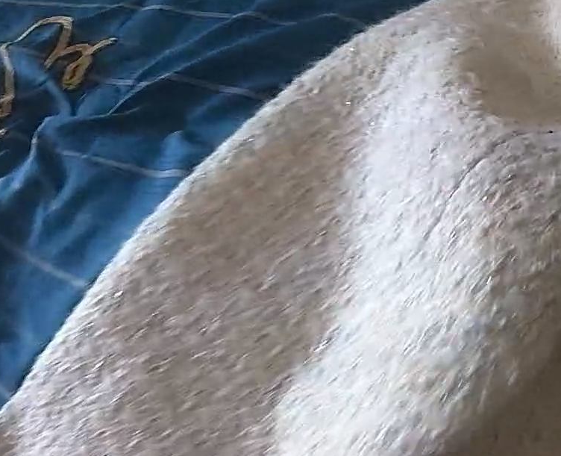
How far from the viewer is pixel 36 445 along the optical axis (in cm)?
13.8

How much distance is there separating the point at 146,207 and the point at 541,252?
15.9 cm

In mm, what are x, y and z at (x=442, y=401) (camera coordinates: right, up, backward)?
(42, -40, -103)

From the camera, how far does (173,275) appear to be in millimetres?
158

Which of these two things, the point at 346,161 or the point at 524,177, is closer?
the point at 524,177

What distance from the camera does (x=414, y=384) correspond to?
10.9 cm

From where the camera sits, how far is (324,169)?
0.564 ft

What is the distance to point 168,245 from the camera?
16.2 cm

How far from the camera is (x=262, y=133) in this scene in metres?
0.181

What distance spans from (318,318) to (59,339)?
3.85 inches

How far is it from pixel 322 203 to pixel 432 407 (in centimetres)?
8.3

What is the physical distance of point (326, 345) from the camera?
0.139m

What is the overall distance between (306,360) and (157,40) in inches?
8.38

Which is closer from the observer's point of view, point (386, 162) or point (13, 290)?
point (386, 162)

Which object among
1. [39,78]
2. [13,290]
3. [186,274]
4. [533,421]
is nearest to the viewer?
[533,421]

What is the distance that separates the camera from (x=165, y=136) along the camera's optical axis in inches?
8.65

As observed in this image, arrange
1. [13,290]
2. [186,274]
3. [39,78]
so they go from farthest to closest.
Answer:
[39,78]
[13,290]
[186,274]

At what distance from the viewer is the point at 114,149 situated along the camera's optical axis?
224 millimetres

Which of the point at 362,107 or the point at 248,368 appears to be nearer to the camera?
the point at 248,368

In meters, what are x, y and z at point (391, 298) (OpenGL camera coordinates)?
(0.033, -0.019, -0.131)

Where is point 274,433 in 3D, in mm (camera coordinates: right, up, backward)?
(0, -61, -128)

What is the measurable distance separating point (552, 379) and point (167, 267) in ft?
0.459

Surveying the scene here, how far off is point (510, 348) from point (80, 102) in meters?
0.248
